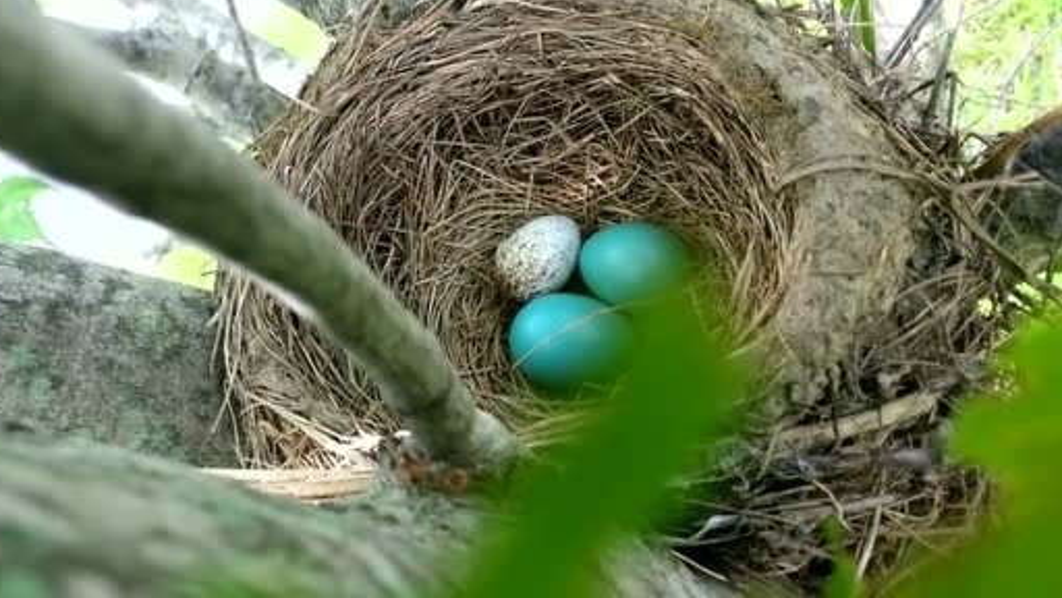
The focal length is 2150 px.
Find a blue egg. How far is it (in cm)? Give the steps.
Location: (567, 341)
Opposite edges: (511, 343), (631, 337)
Apparent size = √((631 - 511)² + (343 - 337)²) = 120 px
Real size ≈ 2.8 cm
Distance from the camera = focal length · real size / apparent size = 2150 · 2.8 / 120 = 50.2 cm
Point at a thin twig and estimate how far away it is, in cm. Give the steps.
Location: (859, 422)
Opposite edges: (774, 445), (940, 397)
Apparent size = √((940 - 774)² + (445 - 397)²) = 173 px
Real size ≈ 3.4 cm
Distance from the camera = focal length · real size / apparent size = 2150 · 3.4 / 173 = 42.3 cm
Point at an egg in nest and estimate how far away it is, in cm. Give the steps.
Location: (538, 256)
Opposite edges: (507, 287), (573, 223)
Apparent size = √((573 - 507)² + (287 - 223)²) = 92 px
Real size ≈ 2.2 cm
Distance from the camera = focal length · real size / apparent size = 2150 · 2.2 / 92 = 51.4 cm
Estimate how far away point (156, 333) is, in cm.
43.4
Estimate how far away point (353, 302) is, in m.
0.272
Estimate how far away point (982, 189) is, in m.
0.450
